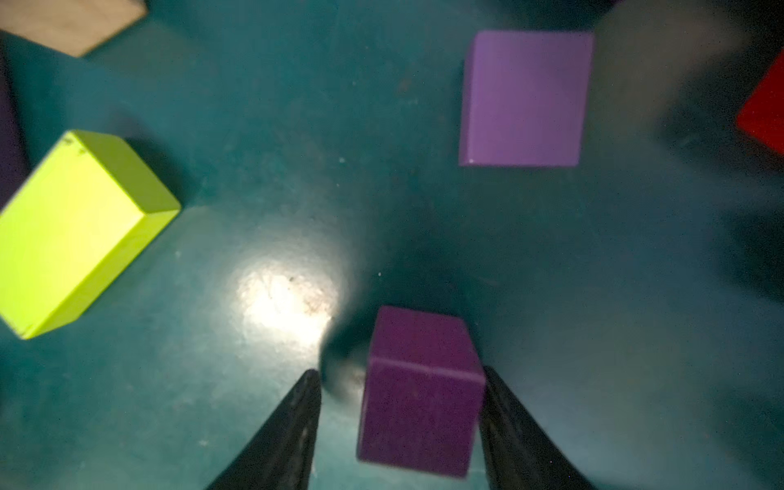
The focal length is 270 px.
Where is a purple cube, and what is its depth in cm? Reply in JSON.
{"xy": [426, 375], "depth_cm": 6.6}
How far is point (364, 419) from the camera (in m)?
0.068
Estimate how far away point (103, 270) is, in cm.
8.8
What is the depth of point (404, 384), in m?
0.066
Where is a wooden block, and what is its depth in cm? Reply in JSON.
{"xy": [69, 26], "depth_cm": 8.0}
